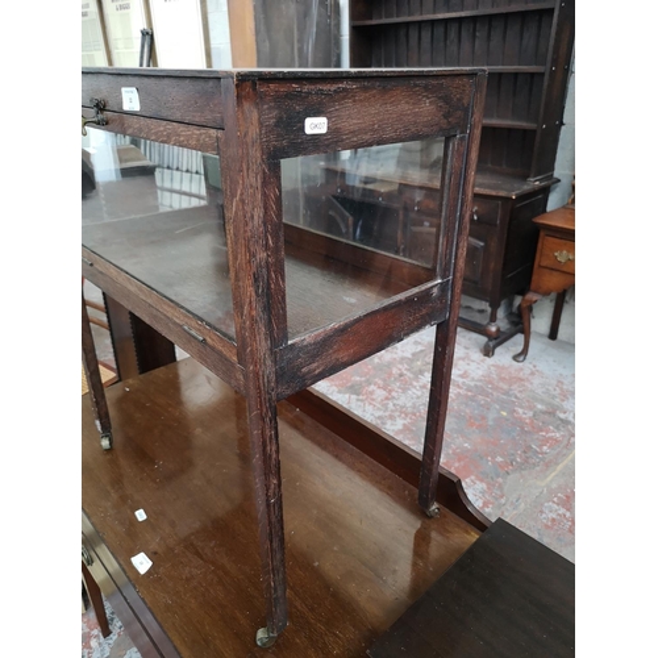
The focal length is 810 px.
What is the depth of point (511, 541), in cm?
121.0
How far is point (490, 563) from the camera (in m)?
1.17
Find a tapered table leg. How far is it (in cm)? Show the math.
Location: (269, 517)
Endpoints: (263, 407), (274, 641)
Size in pixels = √((274 - 263)² + (641 - 407)²) = 234 px
Physical size ≈ 29.8 cm
Distance from the camera = focal length × physical size / size in pixels = 810 × 29.8 / 234 = 103.2 cm
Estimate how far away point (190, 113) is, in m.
0.89
